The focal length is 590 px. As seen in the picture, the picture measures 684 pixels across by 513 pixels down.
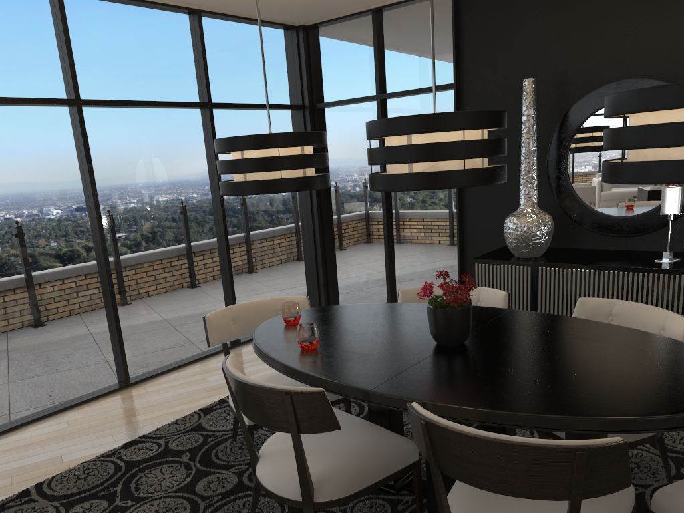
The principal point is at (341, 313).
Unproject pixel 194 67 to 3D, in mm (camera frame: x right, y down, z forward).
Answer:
(-1157, -1926, 4632)

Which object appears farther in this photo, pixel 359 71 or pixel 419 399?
pixel 359 71

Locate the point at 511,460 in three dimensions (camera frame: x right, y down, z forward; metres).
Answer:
(0.45, 0.39, 1.57)

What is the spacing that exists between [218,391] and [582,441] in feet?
10.2

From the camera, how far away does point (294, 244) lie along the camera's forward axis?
5.71 m

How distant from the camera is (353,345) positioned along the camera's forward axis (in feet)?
8.34

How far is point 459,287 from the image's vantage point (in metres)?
2.35

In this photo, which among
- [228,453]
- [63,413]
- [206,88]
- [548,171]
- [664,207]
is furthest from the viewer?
[206,88]

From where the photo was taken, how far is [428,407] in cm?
191

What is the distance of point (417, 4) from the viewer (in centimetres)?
472

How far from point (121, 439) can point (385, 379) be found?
7.03 ft

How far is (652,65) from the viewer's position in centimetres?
384

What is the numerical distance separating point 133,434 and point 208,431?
18.8 inches

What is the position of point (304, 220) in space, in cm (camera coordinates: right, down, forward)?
(-37, -90, 578)

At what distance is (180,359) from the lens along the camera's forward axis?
4825 mm

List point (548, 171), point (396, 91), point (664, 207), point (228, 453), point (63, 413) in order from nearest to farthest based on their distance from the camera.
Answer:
point (228, 453), point (664, 207), point (63, 413), point (548, 171), point (396, 91)

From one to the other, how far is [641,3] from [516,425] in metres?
3.39

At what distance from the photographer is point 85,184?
13.3 ft

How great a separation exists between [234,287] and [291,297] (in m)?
1.84

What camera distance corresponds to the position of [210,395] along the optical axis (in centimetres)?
415

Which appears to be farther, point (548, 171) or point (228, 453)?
point (548, 171)

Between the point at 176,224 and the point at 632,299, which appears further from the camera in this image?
the point at 176,224

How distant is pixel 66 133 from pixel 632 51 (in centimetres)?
379
